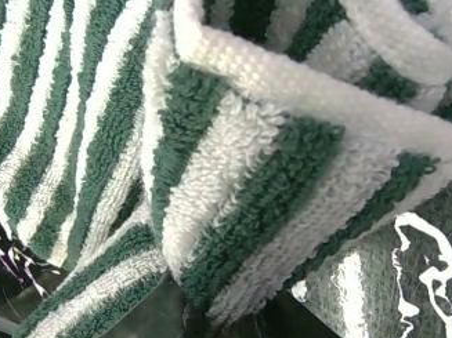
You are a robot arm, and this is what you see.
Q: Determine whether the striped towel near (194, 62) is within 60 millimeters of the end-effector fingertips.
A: No.
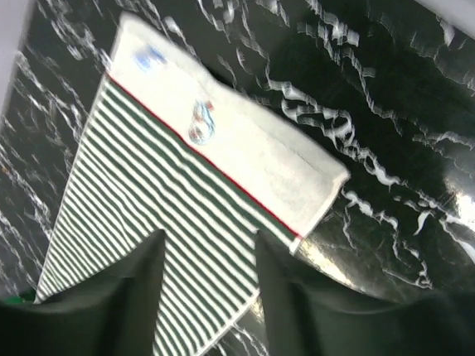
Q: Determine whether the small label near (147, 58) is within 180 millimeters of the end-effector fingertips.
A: No.
